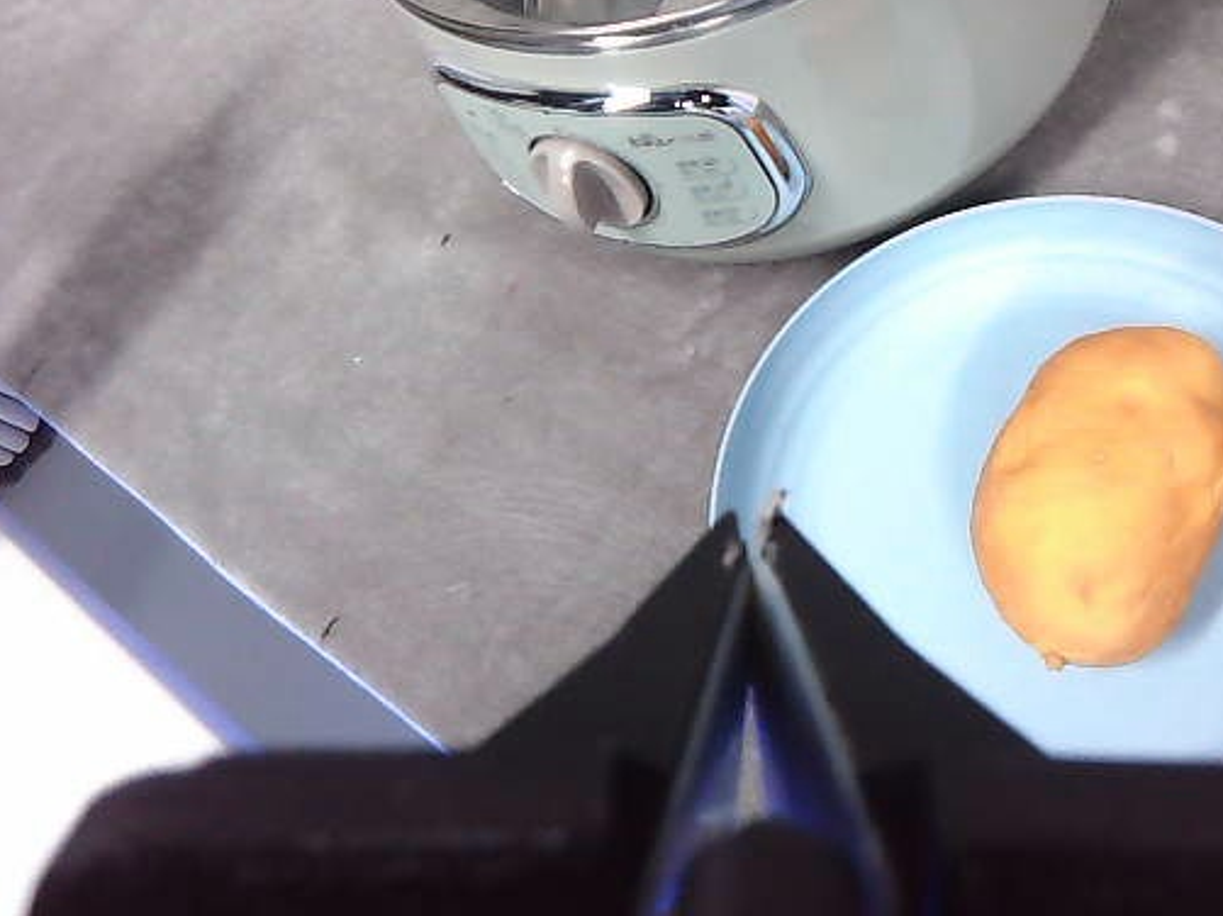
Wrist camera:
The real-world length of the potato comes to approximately 0.092 meters.
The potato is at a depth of 0.272 meters.
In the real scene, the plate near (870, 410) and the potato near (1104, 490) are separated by 0.101 meters, point to point.
